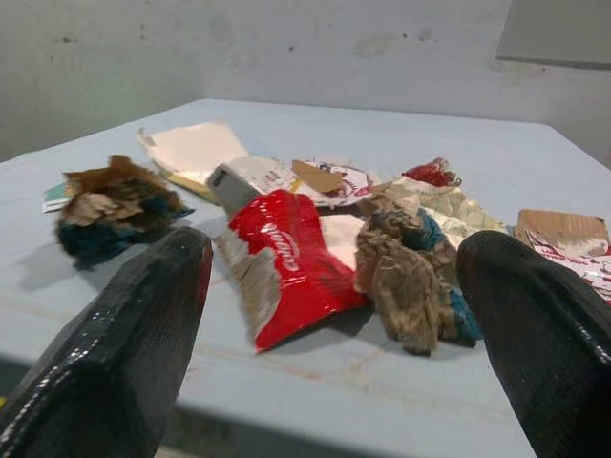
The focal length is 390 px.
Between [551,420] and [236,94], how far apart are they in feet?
3.143

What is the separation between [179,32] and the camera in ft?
2.938

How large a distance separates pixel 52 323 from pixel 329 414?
176 millimetres

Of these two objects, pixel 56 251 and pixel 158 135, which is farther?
pixel 158 135

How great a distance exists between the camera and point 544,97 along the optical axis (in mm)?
842

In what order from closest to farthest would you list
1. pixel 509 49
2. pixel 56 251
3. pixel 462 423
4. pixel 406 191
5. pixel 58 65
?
pixel 462 423
pixel 56 251
pixel 406 191
pixel 509 49
pixel 58 65

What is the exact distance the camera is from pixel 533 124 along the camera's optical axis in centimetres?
85.3

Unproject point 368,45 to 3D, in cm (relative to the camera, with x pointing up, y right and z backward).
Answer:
(40.2, 13.8, -85.4)

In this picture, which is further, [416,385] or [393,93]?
[393,93]

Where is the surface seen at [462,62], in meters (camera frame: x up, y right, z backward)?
(0.359, 0.344, -0.842)

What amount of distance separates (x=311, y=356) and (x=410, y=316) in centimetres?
6.2

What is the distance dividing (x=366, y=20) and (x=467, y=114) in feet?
1.013

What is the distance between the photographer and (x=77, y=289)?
0.863 feet

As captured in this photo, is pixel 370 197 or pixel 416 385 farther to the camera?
pixel 370 197

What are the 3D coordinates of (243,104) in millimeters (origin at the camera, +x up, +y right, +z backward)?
(281, -145, -893)

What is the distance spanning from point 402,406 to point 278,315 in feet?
0.274

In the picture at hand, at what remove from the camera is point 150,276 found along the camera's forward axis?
2.77 inches

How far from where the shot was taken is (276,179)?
32.5cm

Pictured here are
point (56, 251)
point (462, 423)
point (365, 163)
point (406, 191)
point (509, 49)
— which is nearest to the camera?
point (462, 423)

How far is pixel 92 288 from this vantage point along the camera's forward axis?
10.43 inches

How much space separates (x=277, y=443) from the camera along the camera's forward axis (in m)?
0.189

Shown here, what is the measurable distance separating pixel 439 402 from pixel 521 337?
0.147 m

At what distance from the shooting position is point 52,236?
0.320 meters
